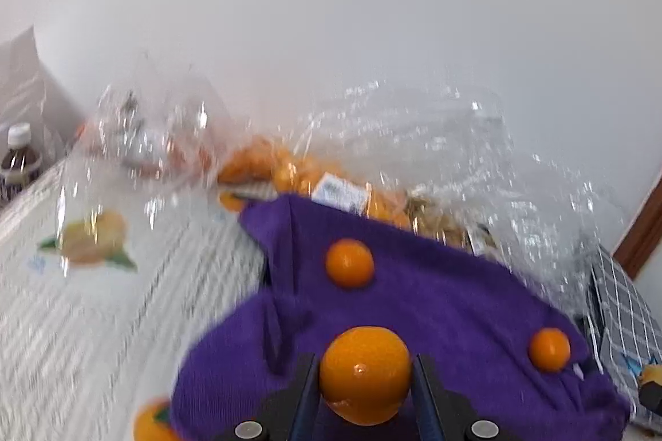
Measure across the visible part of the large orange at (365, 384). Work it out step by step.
Real size ≈ 3.4 cm
Opposite edges: (365, 326), (365, 425)
Size in pixels = 425 - 326 = 99 px
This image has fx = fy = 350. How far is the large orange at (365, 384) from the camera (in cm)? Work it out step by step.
Depth = focal length * real size / size in pixels = 350 * 3.4 / 99 = 12.0 cm
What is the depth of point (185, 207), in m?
0.291
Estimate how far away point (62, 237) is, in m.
0.183
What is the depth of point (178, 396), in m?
0.148
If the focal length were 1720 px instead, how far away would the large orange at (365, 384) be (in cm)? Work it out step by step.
Depth = focal length * real size / size in pixels = 1720 * 3.4 / 99 = 59.1 cm
